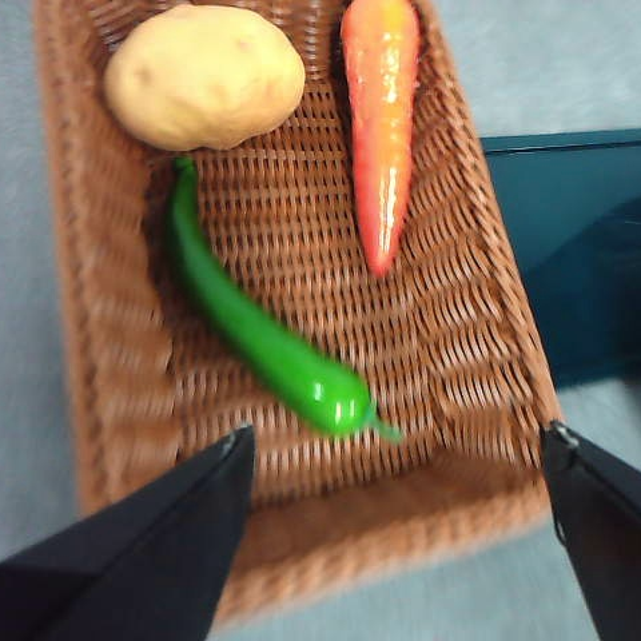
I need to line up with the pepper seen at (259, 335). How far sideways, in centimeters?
left: 6.3 cm

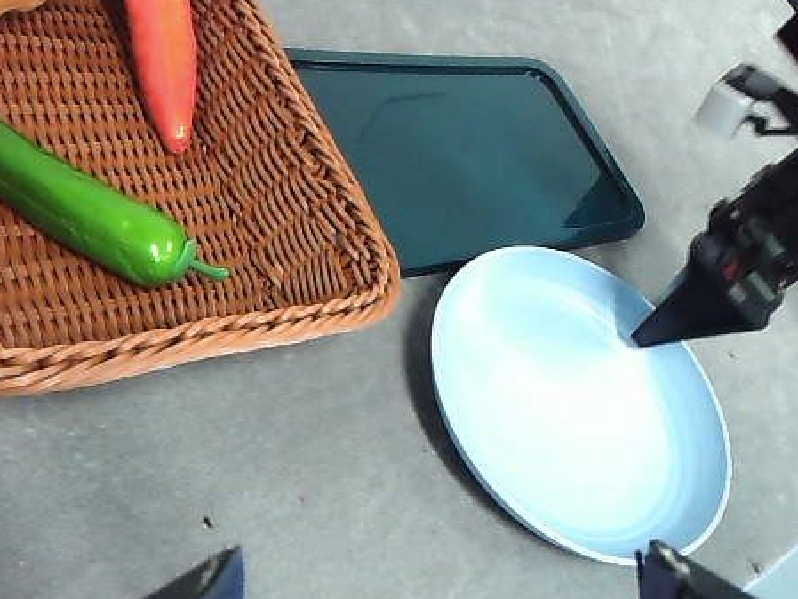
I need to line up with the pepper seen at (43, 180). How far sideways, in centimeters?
left: 16.2 cm

